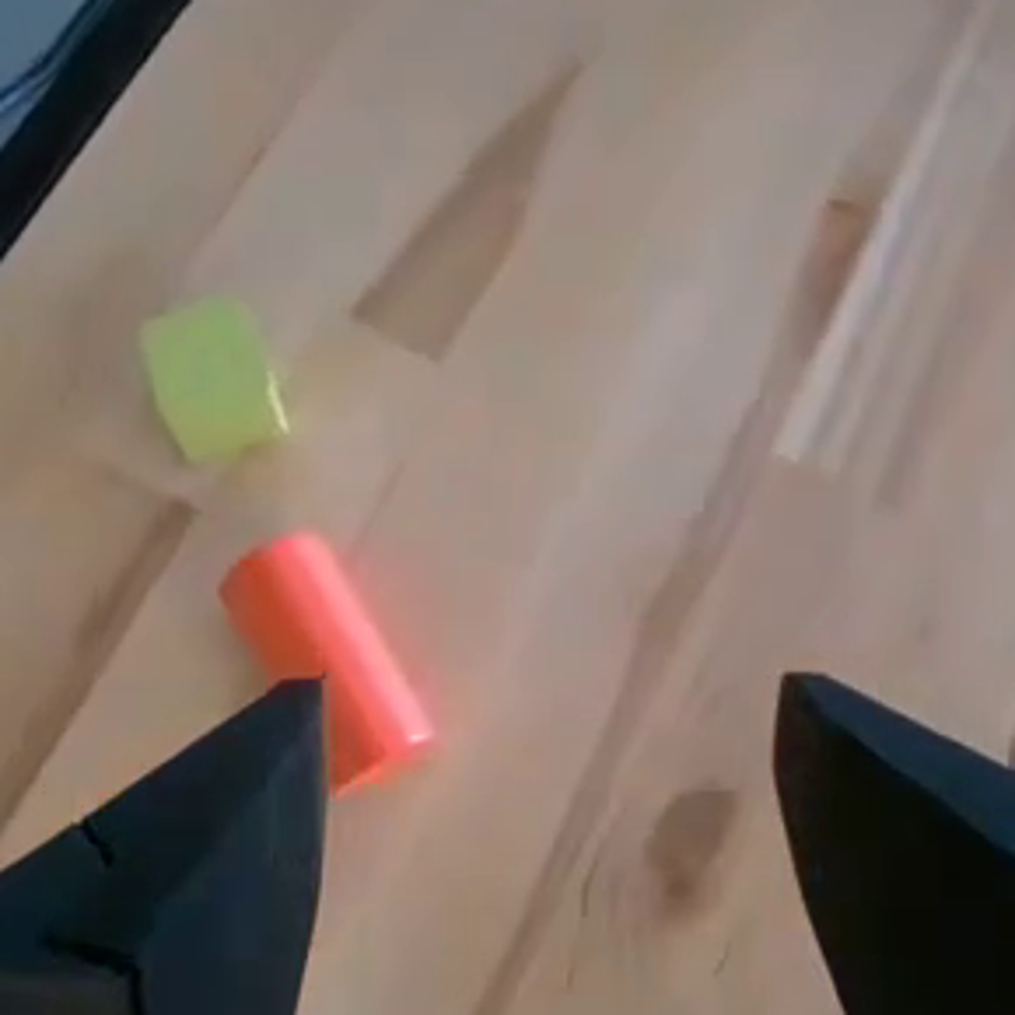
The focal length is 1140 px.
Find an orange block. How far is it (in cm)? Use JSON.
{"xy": [313, 635], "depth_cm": 28.7}
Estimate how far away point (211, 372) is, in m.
0.30
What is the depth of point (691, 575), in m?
0.31
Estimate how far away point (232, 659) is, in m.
0.30
